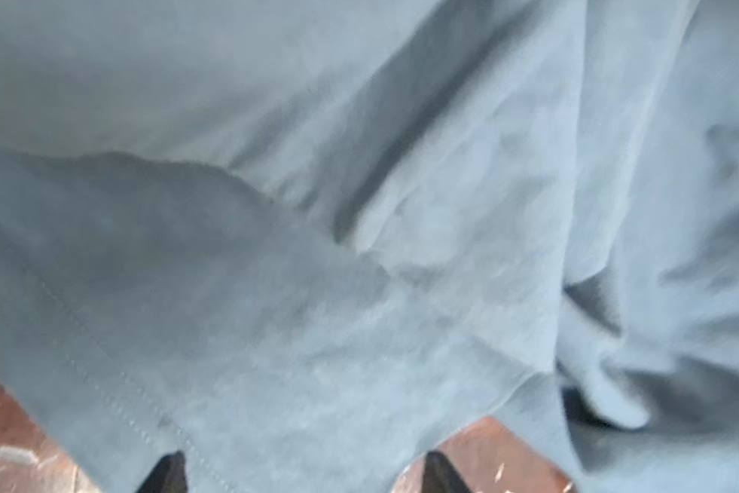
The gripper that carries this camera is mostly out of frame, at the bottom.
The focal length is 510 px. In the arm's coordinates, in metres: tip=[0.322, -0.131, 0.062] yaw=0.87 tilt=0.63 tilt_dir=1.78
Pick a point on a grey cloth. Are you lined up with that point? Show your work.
Grey cloth: at (393, 35)
Where the gripper would land if lowered straight down: (220, 394)
Gap right in the picture ≈ 0.026 m
Gap up in the picture ≈ 0.085 m
Picture right, in the arm's axes = (cos(yaw), sin(yaw)) = (cos(0.87), sin(0.87)) = (0.645, 0.764)
Picture up, in the arm's axes = (-sin(yaw), cos(yaw)) = (-0.764, 0.645)
Move = gap right × picture right + gap up × picture up = 0.026 × (0.645, 0.764) + 0.085 × (-0.764, 0.645) = (-0.048, 0.075) m
Goal = tip + move = (0.322, -0.131) + (-0.048, 0.075) = (0.274, -0.056) m
Distance to move = √((-0.048)² + 0.075²) = 0.089 m
Lined up (within 0.02 m)? 0.089 ≥ 0.02, so no
